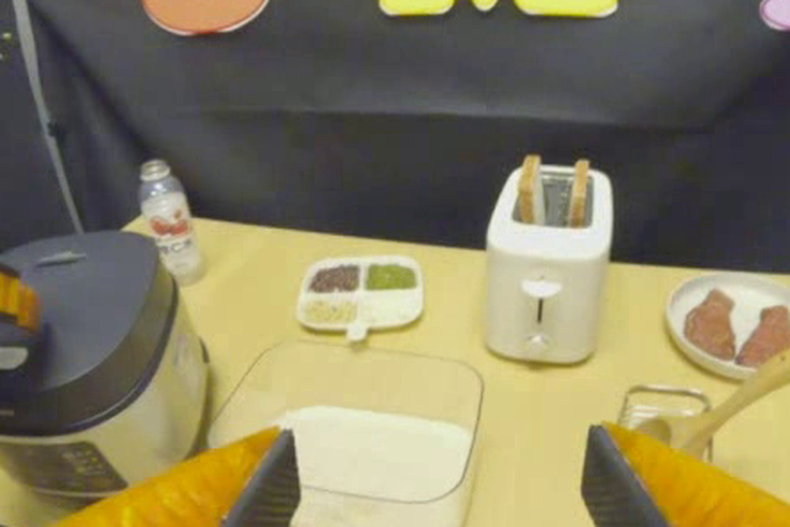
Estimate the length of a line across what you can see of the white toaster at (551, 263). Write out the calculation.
True size ≈ 11.8 cm
Endpoints: (486, 257), (605, 269)
Size in pixels = √((605 − 486)² + (269 − 257)²) = 120 px
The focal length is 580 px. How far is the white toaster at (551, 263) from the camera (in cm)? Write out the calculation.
Depth = focal length × true size / size in pixels = 580 × 11.8 / 120 = 57.0 cm
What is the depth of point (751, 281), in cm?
67.7
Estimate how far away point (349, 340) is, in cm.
64.9
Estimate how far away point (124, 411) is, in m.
0.34
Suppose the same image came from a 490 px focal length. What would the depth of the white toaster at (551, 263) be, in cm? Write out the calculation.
Depth = focal length × true size / size in pixels = 490 × 11.8 / 120 = 48.2 cm
